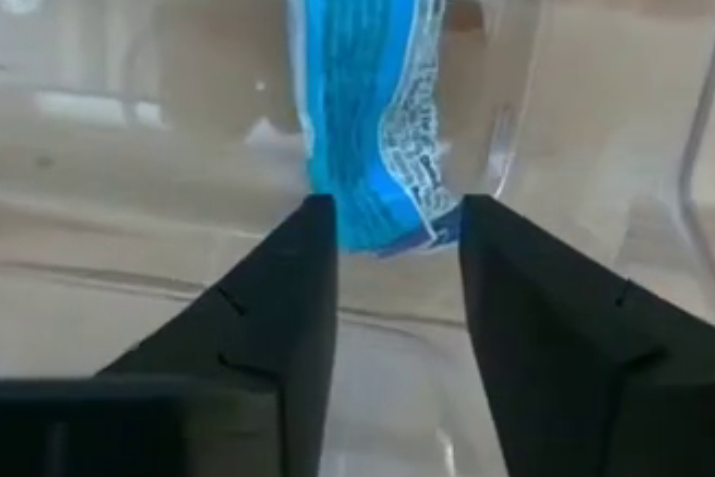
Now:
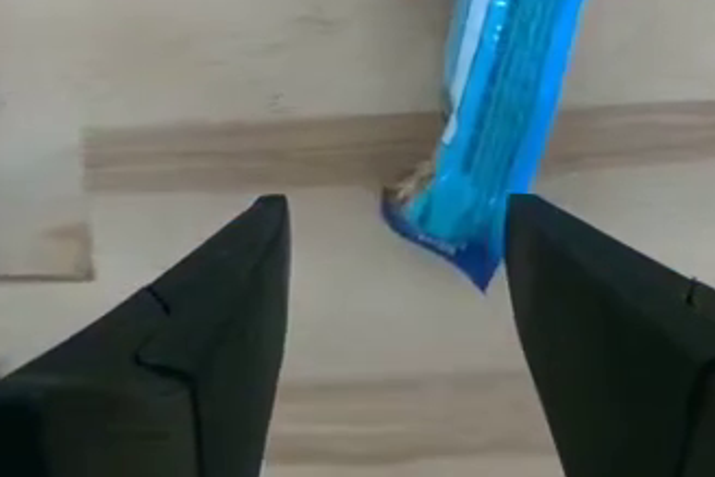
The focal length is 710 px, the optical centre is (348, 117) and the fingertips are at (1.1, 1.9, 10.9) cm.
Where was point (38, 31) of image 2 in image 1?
[621, 83]
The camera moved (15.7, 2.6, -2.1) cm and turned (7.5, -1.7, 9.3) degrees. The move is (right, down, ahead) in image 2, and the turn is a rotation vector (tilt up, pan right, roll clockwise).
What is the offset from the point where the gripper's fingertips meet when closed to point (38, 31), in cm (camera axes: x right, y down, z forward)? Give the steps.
Same point in image 1: (621, 83)
Lens distortion: small
Corrected for the turn = (621, 83) rotated by (-7.5, 1.7, -9.3) degrees = (643, 130)
Disparity in x = 643 - 38 = 605 px
Pixels from centre = 643 - 348 = 295 px
Depth = (focal length · move right - pixels from centre · move ahead) / disparity = (710 · 15.7 - 295 · (-2.1)) / 605 = (11147 - (-619.5)) / 605 = 11766.5 / 605 = 19.4 cm
Right of the camera = (x - centre x) · depth / focal length = (38 - 348) · 19.4 / 710 = -8.5 cm
Down from the camera = (y - centre y) · depth / focal length = (31 - 117) · 19.4 / 710 = -2.3 cm
Offset = (right, down, depth) - fingertips = (-8.5, -2.3, 19.4) - (1.1, 1.9, 10.9) = (-9.6, -4.2, 8.5) cm
Between the fingers? no
